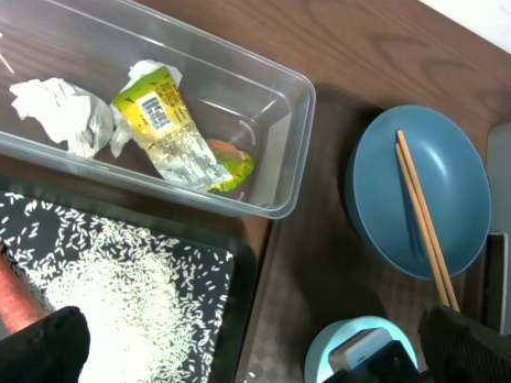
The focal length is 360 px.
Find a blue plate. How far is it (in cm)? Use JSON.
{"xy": [444, 153], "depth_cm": 45.8}
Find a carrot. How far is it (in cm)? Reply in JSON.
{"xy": [19, 309], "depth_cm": 27.8}
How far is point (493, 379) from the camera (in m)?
0.069
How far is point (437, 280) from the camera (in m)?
0.381
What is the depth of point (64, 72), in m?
0.340
